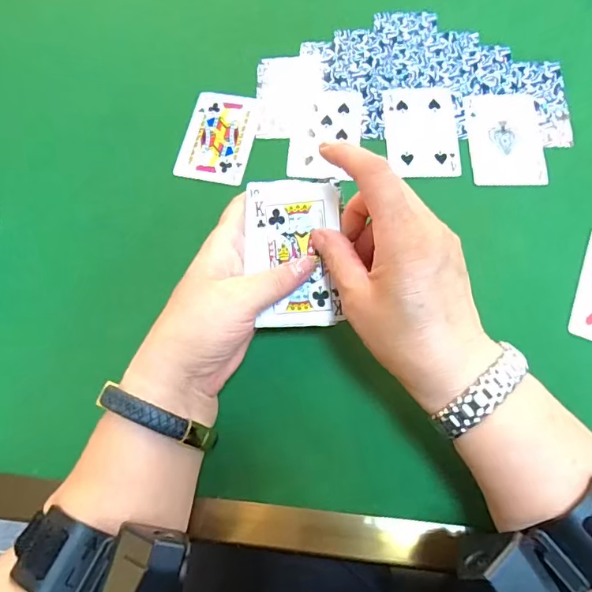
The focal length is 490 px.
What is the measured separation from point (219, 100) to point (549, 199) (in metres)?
0.283

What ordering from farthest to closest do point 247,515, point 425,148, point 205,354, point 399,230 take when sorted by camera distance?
point 425,148
point 247,515
point 205,354
point 399,230

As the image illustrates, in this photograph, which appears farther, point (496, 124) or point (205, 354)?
point (496, 124)

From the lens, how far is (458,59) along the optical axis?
1.403 feet

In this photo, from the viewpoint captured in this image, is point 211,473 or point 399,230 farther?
point 211,473

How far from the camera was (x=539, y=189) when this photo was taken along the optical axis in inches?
15.08

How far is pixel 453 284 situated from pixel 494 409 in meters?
0.068

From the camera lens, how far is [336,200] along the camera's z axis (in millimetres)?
314

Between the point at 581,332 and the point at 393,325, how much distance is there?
0.173 meters

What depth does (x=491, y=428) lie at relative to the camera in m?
0.251

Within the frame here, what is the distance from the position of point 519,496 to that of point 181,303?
20.7cm

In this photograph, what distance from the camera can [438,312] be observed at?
257 mm

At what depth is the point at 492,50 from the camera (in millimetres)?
431

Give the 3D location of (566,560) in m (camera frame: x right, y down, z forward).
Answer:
(0.131, 0.128, 0.238)

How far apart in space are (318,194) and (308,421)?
15.1cm

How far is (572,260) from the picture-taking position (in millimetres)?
362

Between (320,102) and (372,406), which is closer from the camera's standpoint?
(372,406)

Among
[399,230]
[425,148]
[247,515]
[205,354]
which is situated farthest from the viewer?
[425,148]

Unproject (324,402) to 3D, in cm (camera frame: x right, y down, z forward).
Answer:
(1.9, 7.2, 33.1)

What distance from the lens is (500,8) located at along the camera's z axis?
476mm

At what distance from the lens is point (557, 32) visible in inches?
17.70

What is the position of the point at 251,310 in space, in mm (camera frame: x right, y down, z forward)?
(-26, 9, 291)
